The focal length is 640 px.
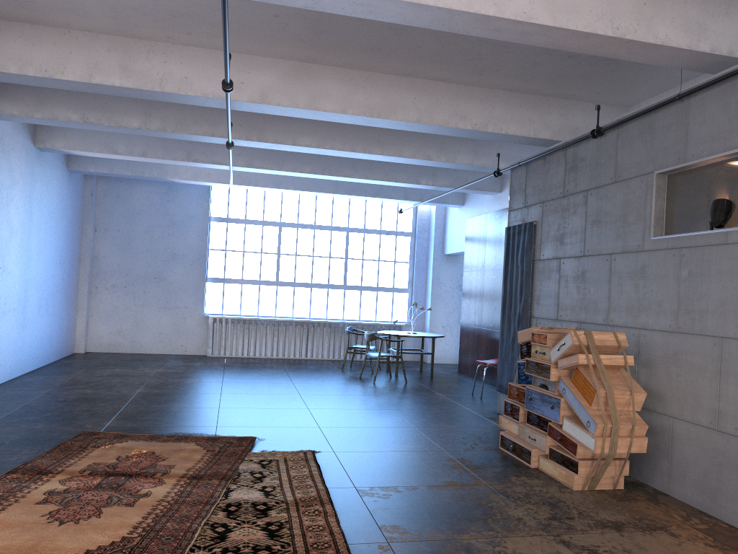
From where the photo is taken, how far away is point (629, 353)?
585 centimetres

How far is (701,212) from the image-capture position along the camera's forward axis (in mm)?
5194

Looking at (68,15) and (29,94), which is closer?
(68,15)

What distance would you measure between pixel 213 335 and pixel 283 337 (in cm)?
147

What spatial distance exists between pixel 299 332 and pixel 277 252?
184cm

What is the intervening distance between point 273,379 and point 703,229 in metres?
7.35

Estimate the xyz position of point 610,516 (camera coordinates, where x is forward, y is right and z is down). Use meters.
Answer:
(4.62, 1.56, 1.63)

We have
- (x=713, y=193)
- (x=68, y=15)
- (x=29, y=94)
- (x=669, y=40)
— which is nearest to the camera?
(x=669, y=40)

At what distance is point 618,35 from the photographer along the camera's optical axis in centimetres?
463

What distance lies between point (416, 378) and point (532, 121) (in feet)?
18.7

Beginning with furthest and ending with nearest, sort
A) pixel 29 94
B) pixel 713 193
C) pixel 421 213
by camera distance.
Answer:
pixel 421 213, pixel 29 94, pixel 713 193

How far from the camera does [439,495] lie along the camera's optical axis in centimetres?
490

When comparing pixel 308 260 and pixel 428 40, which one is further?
pixel 308 260

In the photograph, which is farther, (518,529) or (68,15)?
(68,15)

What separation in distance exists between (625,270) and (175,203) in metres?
10.4

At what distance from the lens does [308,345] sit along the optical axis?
553 inches

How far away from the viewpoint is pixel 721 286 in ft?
15.7

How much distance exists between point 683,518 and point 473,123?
466 cm

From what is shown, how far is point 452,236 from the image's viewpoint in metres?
14.1

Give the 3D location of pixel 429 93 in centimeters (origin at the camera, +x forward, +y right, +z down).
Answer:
(723, 37, -224)

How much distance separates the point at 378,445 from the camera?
21.0 feet

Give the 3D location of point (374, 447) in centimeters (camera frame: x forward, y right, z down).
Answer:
(631, -21, 155)

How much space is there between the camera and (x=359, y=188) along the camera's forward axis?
12.9 m
